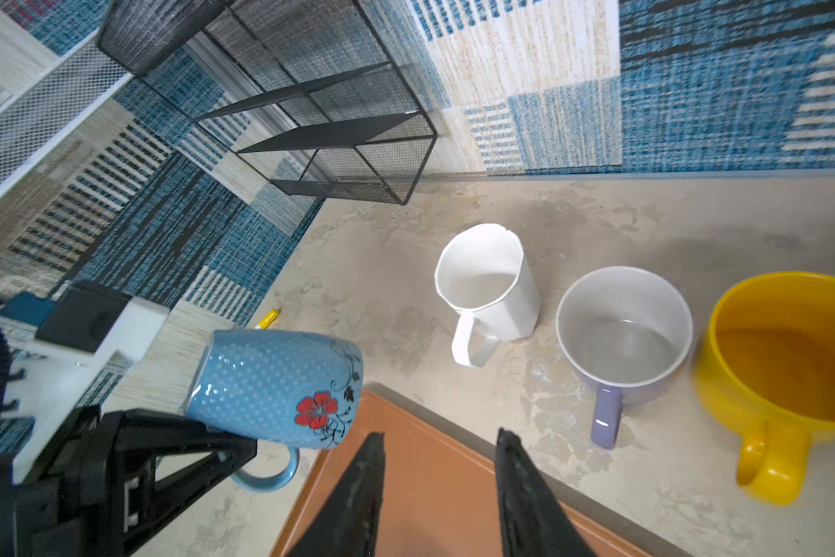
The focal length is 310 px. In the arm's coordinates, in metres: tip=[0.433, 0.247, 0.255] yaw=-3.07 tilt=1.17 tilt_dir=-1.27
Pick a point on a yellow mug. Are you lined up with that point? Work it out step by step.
Yellow mug: at (790, 347)
Where the gripper would land if lowered vertically: (567, 499)
Error right in the picture ~ 0.180 m
Error up in the picture ~ 0.080 m
Picture right, in the arm's axes = (cos(yaw), sin(yaw)) = (cos(-3.07), sin(-3.07)) = (-0.997, -0.072)
Picture up, in the arm's axes = (-sin(yaw), cos(yaw)) = (0.072, -0.997)
Move = error right * picture right + error up * picture up = 0.180 * (-0.997, -0.072) + 0.080 * (0.072, -0.997) = (-0.174, -0.093) m
Goal = tip + move = (0.433, 0.247) + (-0.174, -0.093) = (0.259, 0.154) m
Length of the move = sqrt((-0.174)**2 + (-0.093)**2) = 0.197 m
Lined up (within 0.02 m)? 0.197 >= 0.02, so no
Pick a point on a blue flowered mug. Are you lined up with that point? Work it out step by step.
Blue flowered mug: at (275, 385)
Where the gripper would land if lowered vertically: (567, 499)
Error right in the picture ~ -0.151 m
Error up in the picture ~ 0.058 m
Picture right, in the arm's axes = (cos(yaw), sin(yaw)) = (cos(-3.07), sin(-3.07)) = (-0.997, -0.072)
Picture up, in the arm's axes = (-sin(yaw), cos(yaw)) = (0.072, -0.997)
Move = error right * picture right + error up * picture up = -0.151 * (-0.997, -0.072) + 0.058 * (0.072, -0.997) = (0.155, -0.047) m
Goal = tip + move = (0.433, 0.247) + (0.155, -0.047) = (0.588, 0.200) m
Length of the move = sqrt(0.155**2 + (-0.047)**2) = 0.162 m
Lined up (within 0.02 m)? 0.162 >= 0.02, so no
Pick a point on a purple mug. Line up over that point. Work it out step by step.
Purple mug: at (622, 332)
Where the gripper would land if lowered vertically: (567, 499)
Error right in the picture ~ 0.082 m
Error up in the picture ~ 0.121 m
Picture right, in the arm's axes = (cos(yaw), sin(yaw)) = (cos(-3.07), sin(-3.07)) = (-0.997, -0.072)
Picture up, in the arm's axes = (-sin(yaw), cos(yaw)) = (0.072, -0.997)
Move = error right * picture right + error up * picture up = 0.082 * (-0.997, -0.072) + 0.121 * (0.072, -0.997) = (-0.073, -0.127) m
Goal = tip + move = (0.433, 0.247) + (-0.073, -0.127) = (0.360, 0.120) m
Length of the move = sqrt((-0.073)**2 + (-0.127)**2) = 0.146 m
Lined up before moving (within 0.02 m)? 0.146 >= 0.02, so no
